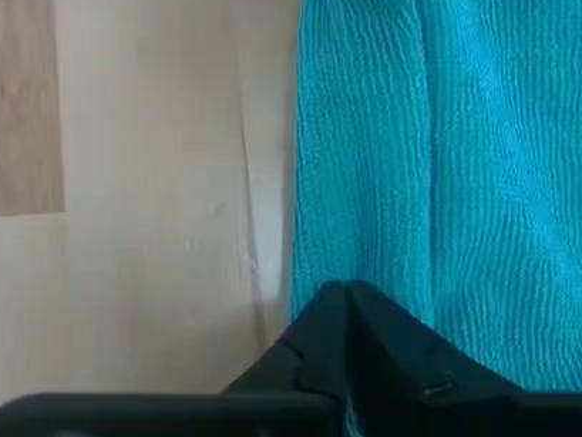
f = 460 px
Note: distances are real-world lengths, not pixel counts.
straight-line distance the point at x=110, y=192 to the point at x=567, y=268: 5 inches
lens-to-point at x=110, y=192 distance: 4 inches
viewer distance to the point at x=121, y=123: 4 inches
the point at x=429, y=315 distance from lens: 4 inches
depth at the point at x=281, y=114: 5 inches
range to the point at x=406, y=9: 5 inches
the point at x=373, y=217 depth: 5 inches
